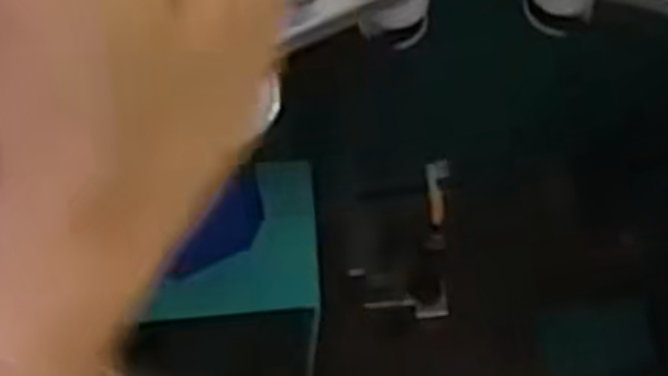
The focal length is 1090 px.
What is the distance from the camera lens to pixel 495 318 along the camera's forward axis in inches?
39.24

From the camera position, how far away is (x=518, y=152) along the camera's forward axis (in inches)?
38.16

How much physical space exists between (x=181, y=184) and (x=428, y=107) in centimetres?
73.7

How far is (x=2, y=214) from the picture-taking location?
0.255 meters

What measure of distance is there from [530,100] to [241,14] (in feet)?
2.475

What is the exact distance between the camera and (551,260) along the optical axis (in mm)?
981

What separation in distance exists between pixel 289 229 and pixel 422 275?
0.835 feet

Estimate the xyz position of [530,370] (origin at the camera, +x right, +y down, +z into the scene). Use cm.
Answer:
(18.1, 16.8, 99.5)

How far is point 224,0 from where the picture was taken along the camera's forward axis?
0.226 meters

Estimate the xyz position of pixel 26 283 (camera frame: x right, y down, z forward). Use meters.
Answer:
(-0.068, 0.021, 0.252)

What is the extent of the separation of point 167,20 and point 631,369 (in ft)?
2.729

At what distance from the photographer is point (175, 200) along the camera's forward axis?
0.250 m

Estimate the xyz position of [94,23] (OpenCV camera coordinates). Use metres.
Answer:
(-0.047, -0.033, 0.221)

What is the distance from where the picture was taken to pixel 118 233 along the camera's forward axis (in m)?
0.244

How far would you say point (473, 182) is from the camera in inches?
38.48

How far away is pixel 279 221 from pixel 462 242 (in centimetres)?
46.4

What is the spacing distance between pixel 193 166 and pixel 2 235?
4.8 cm

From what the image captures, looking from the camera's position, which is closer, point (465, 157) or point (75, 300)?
point (75, 300)

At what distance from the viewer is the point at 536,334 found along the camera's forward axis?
99.2 cm
